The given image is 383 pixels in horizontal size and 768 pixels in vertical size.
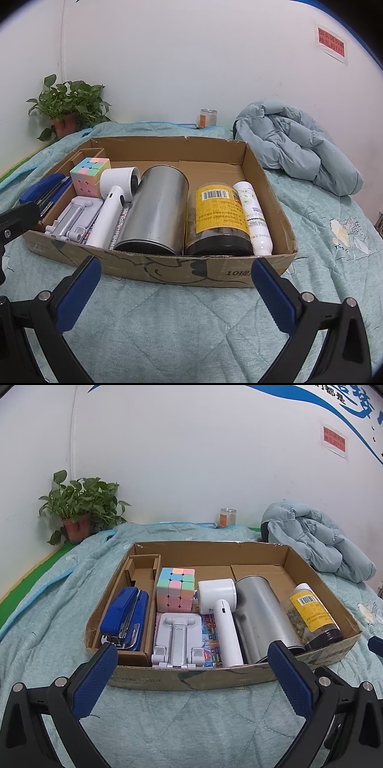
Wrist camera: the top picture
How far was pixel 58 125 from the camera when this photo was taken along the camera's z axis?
0.72 m

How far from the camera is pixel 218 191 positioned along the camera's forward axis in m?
0.24

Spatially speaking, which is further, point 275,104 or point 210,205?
point 275,104

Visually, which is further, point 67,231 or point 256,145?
point 256,145

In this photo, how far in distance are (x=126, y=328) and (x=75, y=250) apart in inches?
4.50

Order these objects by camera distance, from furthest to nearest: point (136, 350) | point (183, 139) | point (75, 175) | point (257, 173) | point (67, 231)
point (183, 139) > point (257, 173) > point (75, 175) > point (67, 231) > point (136, 350)

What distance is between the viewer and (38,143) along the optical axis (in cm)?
71.2

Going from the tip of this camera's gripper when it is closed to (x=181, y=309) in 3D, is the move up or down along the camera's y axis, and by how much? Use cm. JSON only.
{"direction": "down", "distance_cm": 9.6}

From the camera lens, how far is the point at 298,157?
1.446 ft

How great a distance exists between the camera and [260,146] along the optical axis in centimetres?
47.8

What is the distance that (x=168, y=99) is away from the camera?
869 millimetres

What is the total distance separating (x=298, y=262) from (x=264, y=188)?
143 mm

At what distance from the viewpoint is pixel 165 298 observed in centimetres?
19.6

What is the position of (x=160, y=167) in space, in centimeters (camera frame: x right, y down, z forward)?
(-4.9, -3.9, 28.4)

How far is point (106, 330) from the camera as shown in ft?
0.49

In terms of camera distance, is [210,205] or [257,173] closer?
[210,205]

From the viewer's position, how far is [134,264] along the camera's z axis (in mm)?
184

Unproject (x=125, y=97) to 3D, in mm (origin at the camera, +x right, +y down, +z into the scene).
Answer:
(-349, -525, 854)

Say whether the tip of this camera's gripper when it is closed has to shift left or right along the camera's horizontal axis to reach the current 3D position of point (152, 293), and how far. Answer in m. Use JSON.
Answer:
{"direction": "left", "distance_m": 0.037}

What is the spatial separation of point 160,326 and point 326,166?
0.55 meters

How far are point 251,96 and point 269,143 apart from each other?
21.01 inches

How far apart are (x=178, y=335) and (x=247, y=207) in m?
0.20

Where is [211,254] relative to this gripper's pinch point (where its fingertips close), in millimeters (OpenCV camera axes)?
(32, 19, 52)

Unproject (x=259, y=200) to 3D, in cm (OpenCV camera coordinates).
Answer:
(12.9, 1.5, 33.0)

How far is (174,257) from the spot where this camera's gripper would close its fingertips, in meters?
0.05

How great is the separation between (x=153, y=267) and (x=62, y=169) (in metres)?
0.33

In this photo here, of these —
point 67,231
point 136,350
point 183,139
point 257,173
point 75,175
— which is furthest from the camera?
point 183,139
